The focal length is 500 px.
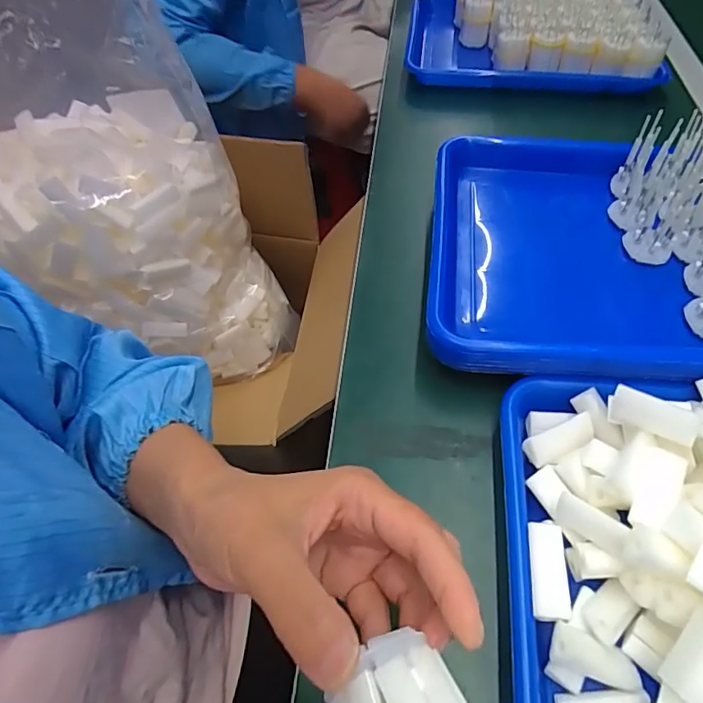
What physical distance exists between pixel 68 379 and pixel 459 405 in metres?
0.251

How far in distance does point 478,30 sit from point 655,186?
403mm

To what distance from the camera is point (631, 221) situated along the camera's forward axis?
0.396 meters

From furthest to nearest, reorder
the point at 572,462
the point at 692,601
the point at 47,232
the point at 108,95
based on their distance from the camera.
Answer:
the point at 108,95 → the point at 47,232 → the point at 572,462 → the point at 692,601

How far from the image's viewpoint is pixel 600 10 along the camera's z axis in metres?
0.578

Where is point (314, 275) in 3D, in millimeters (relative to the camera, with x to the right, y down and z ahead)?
(-50, -124, 786)

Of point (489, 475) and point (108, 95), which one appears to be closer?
point (489, 475)

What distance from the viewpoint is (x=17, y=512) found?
0.227 metres

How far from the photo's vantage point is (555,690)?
0.832 ft

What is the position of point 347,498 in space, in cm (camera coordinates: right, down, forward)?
(0.1, 6.2, 22.2)

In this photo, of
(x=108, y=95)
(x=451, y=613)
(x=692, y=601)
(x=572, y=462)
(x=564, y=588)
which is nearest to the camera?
(x=451, y=613)

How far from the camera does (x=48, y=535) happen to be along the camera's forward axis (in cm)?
23.7

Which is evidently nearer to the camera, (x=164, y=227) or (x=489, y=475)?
(x=489, y=475)

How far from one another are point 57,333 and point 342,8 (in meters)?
0.942

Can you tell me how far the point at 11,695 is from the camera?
225mm

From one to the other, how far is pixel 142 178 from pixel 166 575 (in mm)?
388

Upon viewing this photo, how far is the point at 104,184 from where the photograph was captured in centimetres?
47.6

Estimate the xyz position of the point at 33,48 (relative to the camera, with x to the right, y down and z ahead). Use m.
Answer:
(-0.354, -0.348, 0.590)

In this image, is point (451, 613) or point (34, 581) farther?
point (34, 581)

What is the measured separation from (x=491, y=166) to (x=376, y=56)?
68.6 centimetres

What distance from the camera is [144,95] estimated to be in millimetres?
632

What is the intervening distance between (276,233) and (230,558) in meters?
0.634

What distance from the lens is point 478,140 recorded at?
452 mm
